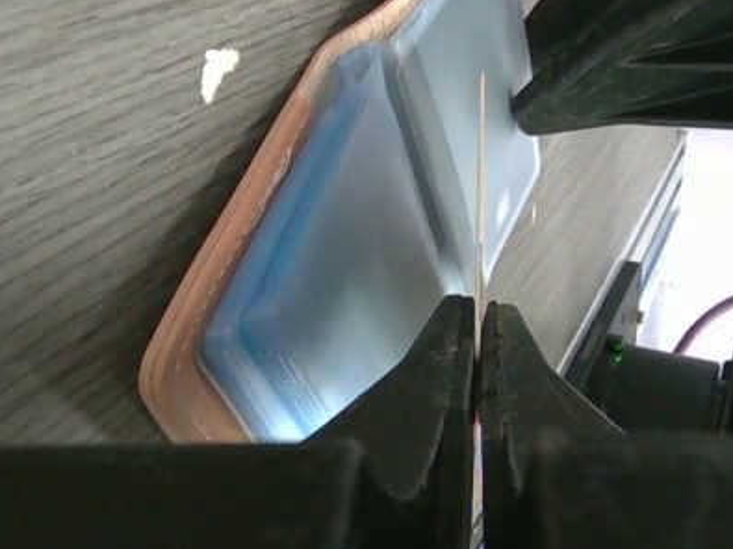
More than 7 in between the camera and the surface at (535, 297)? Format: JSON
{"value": true}
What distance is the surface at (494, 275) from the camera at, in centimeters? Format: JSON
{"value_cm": 26}
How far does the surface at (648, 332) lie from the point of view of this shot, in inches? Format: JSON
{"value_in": 23}
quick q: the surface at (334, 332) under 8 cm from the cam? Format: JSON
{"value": false}
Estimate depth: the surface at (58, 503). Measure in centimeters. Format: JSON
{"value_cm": 4}
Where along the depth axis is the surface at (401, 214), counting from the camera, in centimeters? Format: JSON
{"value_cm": 17}
